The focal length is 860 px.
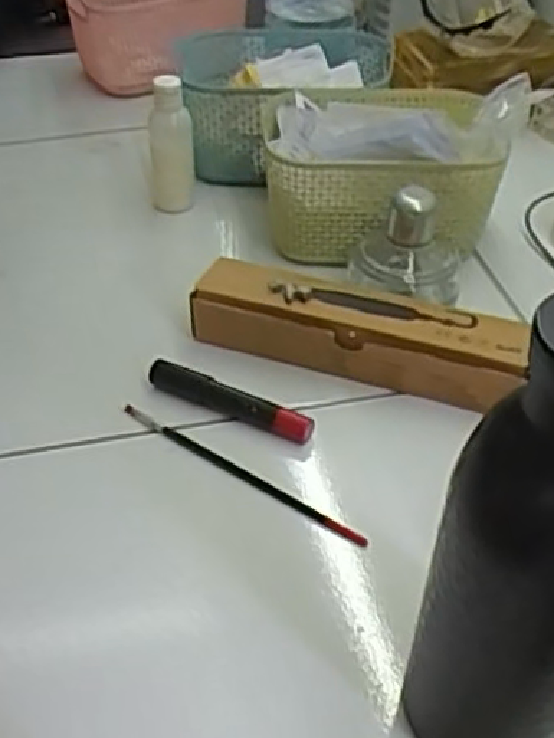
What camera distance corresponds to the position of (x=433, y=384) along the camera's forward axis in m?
0.530

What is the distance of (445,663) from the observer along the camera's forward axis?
0.325m

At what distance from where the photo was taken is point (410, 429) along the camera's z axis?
511 millimetres

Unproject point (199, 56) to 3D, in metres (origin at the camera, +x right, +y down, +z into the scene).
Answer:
(-0.068, -0.267, 0.782)

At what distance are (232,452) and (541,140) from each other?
1.411ft

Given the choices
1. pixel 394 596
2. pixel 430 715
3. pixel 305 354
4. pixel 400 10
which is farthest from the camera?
pixel 400 10

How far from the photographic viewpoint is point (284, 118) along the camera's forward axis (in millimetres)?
653

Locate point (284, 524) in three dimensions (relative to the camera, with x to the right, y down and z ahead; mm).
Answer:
(4, 85, 460)

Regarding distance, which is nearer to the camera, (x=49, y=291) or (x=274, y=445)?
(x=274, y=445)

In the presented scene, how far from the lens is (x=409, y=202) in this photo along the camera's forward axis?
542 mm

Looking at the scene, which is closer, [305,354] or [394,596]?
[394,596]

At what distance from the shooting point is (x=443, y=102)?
65.1 cm

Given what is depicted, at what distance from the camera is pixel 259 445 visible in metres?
0.504

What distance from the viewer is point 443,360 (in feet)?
1.695

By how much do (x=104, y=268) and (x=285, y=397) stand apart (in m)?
0.201

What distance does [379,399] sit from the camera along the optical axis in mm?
528

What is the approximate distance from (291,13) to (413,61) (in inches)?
4.78

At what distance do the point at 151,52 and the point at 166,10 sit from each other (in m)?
0.038

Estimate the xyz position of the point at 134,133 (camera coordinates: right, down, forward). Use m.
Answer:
(-0.123, -0.199, 0.762)

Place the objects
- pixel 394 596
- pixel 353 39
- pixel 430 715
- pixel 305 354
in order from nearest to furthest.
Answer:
pixel 430 715 < pixel 394 596 < pixel 305 354 < pixel 353 39

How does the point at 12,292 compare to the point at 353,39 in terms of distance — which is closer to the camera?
the point at 12,292

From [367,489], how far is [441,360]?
3.49 inches

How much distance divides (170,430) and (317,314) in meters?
0.115
